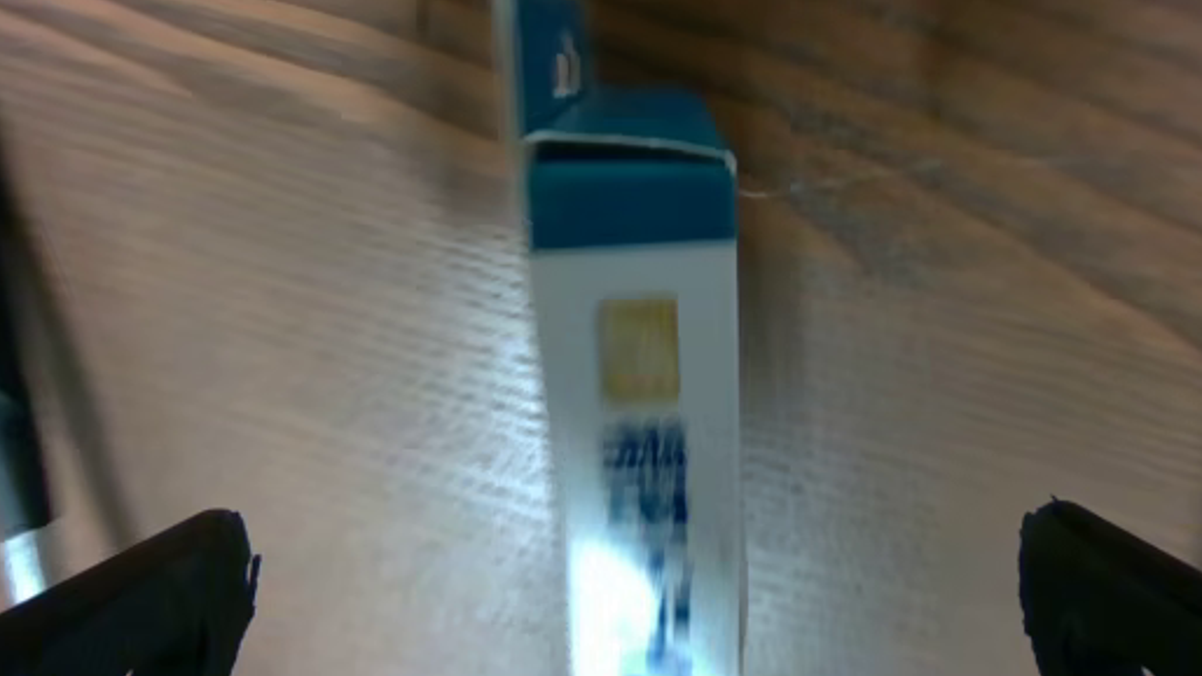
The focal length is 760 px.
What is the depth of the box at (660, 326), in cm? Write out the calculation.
Real span ≈ 1.9 cm
Endpoints: (538, 341), (735, 317)
Span in pixels = √((735 − 538)² + (341 − 317)²) = 198 px
Distance = focal length × real span / span in pixels = 760 × 1.9 / 198 = 7.3 cm
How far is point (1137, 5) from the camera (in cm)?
13.3
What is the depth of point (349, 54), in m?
0.143
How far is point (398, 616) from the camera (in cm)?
18.4
